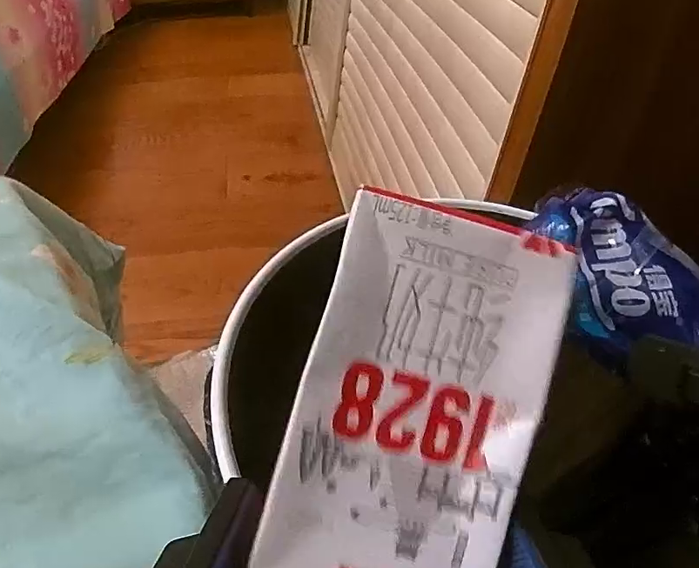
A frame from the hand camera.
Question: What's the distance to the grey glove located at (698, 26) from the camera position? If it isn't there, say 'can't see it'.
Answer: can't see it

Question: So how far away from us is the crumpled blue plastic wrapper located at (637, 288) in this picture? If it isn't there, say 'can't see it'.
Answer: 137 mm

